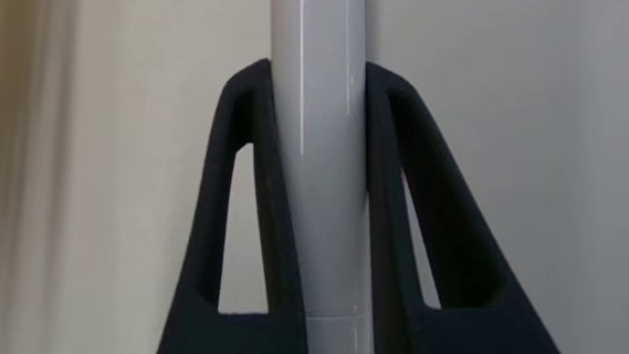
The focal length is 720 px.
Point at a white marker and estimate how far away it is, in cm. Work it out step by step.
Position in the image: (318, 44)
Endpoints: (272, 72), (365, 70)
Span in the image = √((365 - 272)² + (72 - 70)²) = 93 px
Real span ≈ 1.6 cm
Depth = focal length × real span / span in the image = 720 × 1.6 / 93 = 12.4 cm
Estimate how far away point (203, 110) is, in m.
0.162
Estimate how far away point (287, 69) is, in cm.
12.3
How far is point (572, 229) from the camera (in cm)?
15.2
